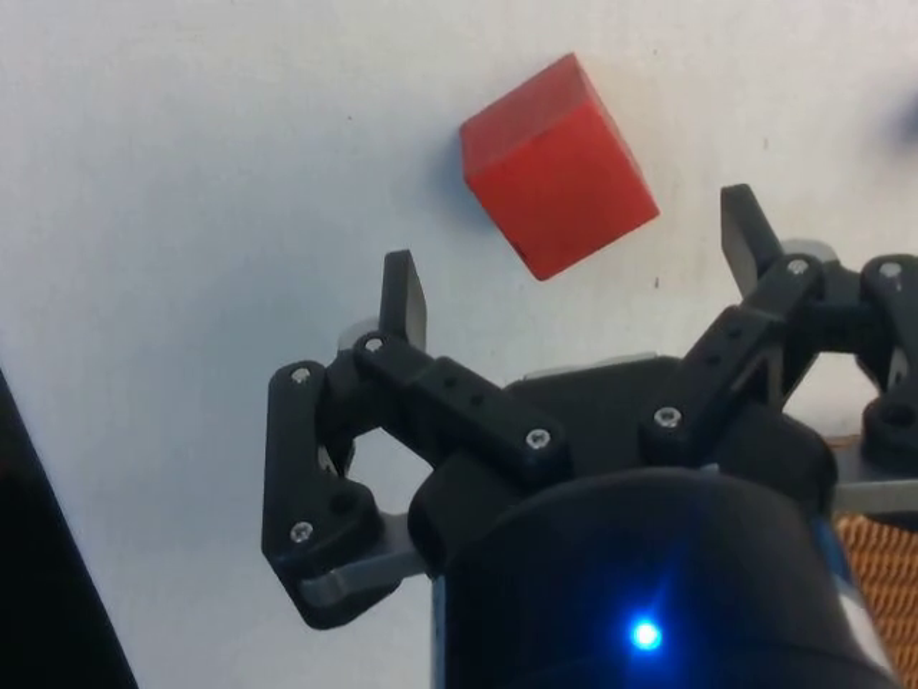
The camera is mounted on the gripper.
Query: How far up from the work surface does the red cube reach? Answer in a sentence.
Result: It's 5.5 cm tall.
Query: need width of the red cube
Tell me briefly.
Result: About 4.9 cm.
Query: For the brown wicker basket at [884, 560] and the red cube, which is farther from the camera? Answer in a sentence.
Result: The brown wicker basket is deeper.
